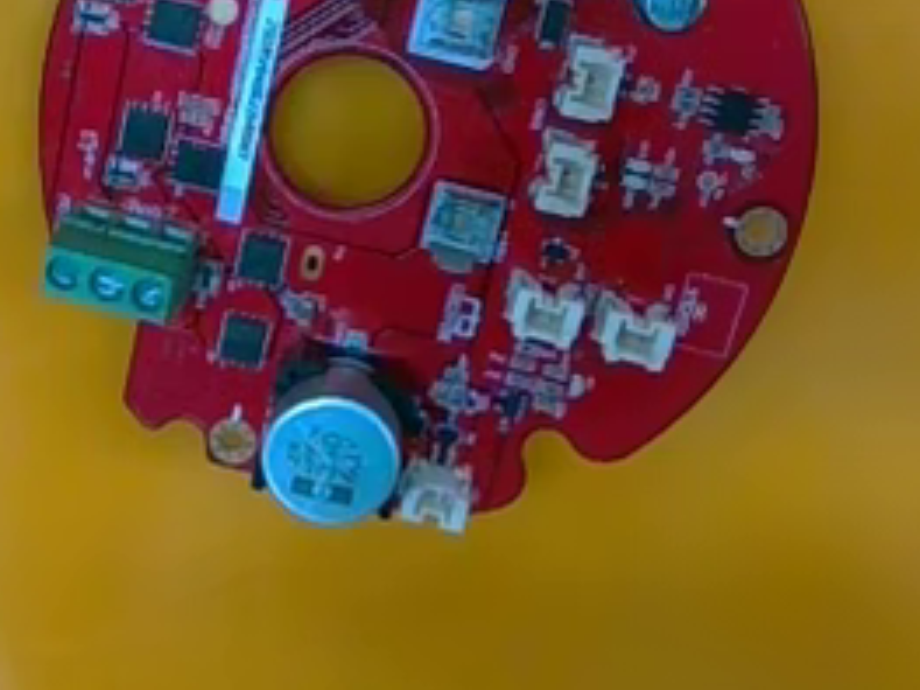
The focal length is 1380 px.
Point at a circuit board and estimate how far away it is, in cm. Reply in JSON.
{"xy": [425, 173], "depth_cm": 16.2}
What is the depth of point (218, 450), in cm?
17.4
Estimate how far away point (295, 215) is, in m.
0.165
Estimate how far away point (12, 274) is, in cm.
17.4
